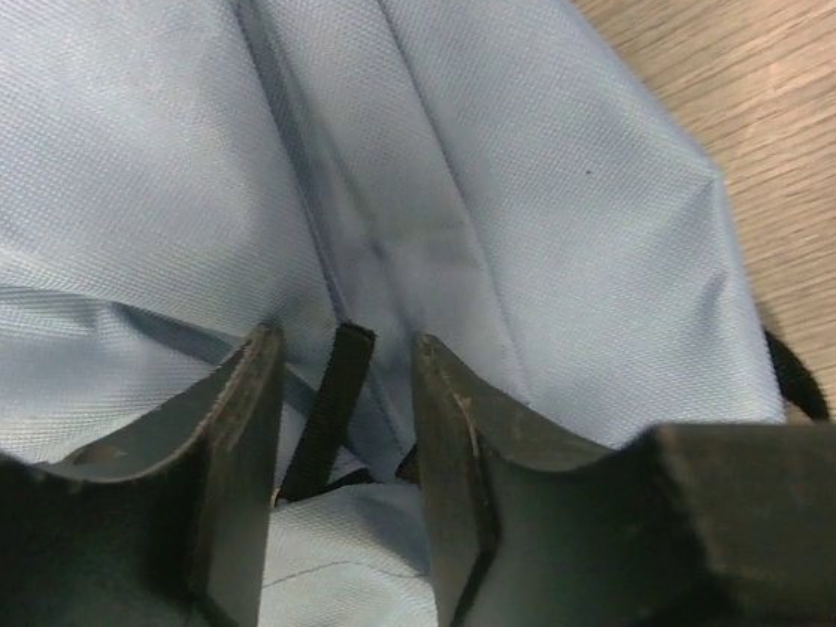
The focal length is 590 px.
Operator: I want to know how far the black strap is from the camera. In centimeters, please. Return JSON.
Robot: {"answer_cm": 13.9}
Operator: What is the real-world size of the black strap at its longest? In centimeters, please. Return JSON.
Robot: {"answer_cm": 4.2}
